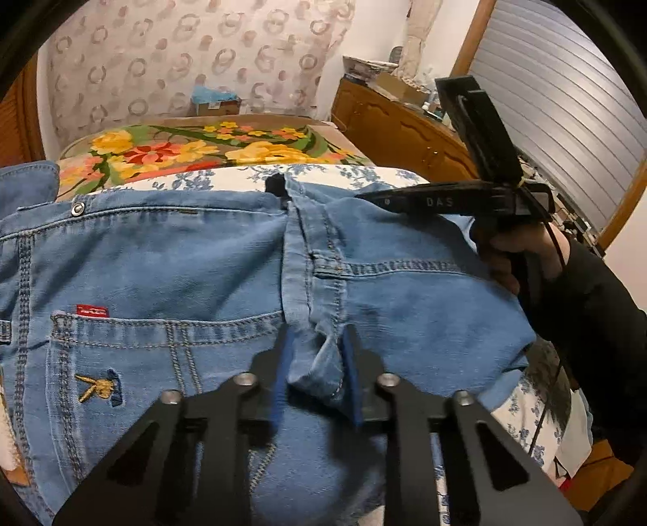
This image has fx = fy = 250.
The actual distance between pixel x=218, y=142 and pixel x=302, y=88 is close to 1204 mm.
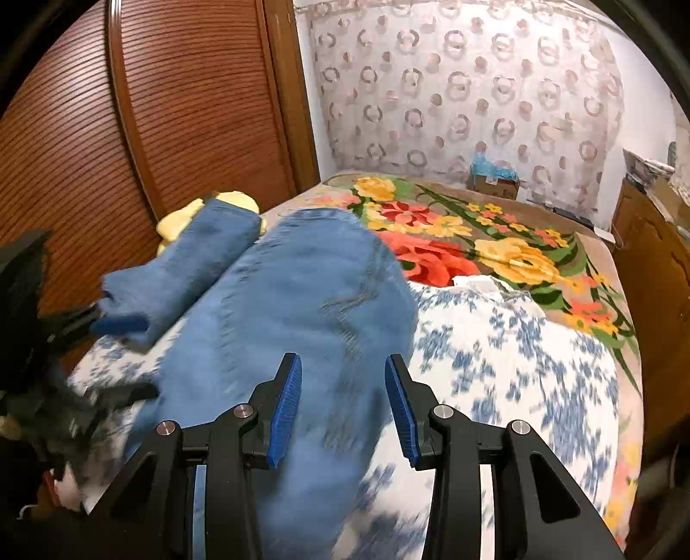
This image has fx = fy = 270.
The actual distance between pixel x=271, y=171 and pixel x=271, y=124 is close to 225 mm.
